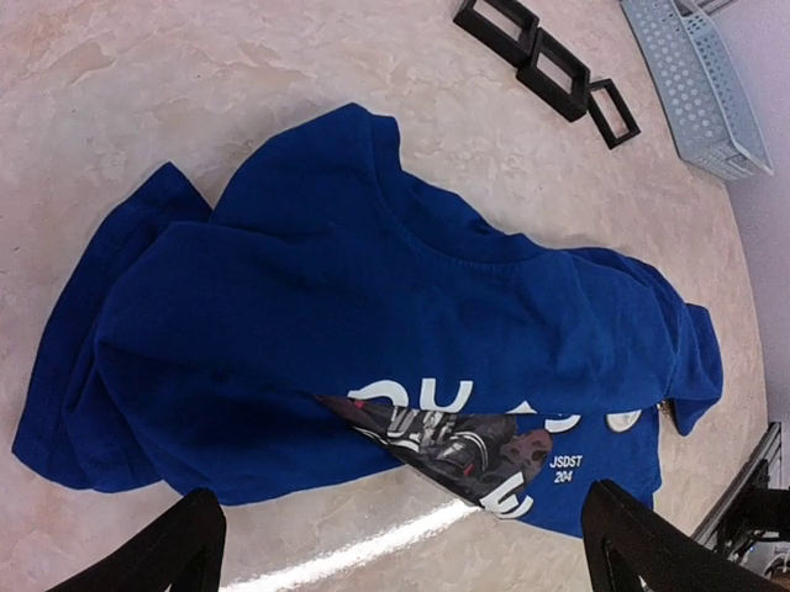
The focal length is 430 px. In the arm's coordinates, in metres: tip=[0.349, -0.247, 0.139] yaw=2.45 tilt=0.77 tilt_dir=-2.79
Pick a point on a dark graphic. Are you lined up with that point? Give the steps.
Dark graphic: at (475, 447)
Going straight down, the gripper lands at: (296, 453)
Error right in the picture ~ 0.098 m
Error up in the picture ~ -0.003 m
Picture right, in the arm's axes = (cos(yaw), sin(yaw)) = (cos(2.45), sin(2.45)) = (-0.770, 0.638)
Picture up, in the arm's axes = (-sin(yaw), cos(yaw)) = (-0.638, -0.770)
Move = error right * picture right + error up * picture up = 0.098 * (-0.770, 0.638) + (-0.003) * (-0.638, -0.770) = (-0.074, 0.065) m
Goal = tip + move = (0.349, -0.247) + (-0.074, 0.065) = (0.275, -0.182) m
Distance to move = sqrt((-0.074)**2 + 0.065**2) = 0.098 m
Lined up (within 0.02 m)? 0.098 >= 0.02, so no
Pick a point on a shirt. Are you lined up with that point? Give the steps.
Shirt: at (370, 321)
Going straight down, the gripper lands at: (296, 453)
Error right in the picture ~ 0.025 m
Error up in the picture ~ 0.059 m
Picture right, in the arm's axes = (cos(yaw), sin(yaw)) = (cos(2.45), sin(2.45)) = (-0.770, 0.638)
Picture up, in the arm's axes = (-sin(yaw), cos(yaw)) = (-0.638, -0.770)
Move = error right * picture right + error up * picture up = 0.025 * (-0.770, 0.638) + 0.059 * (-0.638, -0.770) = (-0.057, -0.029) m
Goal = tip + move = (0.349, -0.247) + (-0.057, -0.029) = (0.292, -0.276) m
Distance to move = sqrt((-0.057)**2 + (-0.029)**2) = 0.064 m
Lined up (within 0.02 m)? 0.064 >= 0.02, so no
